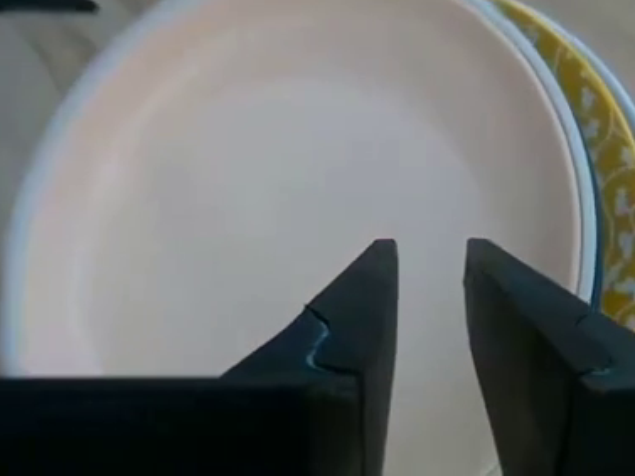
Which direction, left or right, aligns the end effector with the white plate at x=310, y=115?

left

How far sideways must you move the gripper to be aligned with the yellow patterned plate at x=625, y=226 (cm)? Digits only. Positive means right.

5.4

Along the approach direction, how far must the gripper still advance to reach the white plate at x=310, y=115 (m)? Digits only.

0.092

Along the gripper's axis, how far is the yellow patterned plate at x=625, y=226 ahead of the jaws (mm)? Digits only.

45

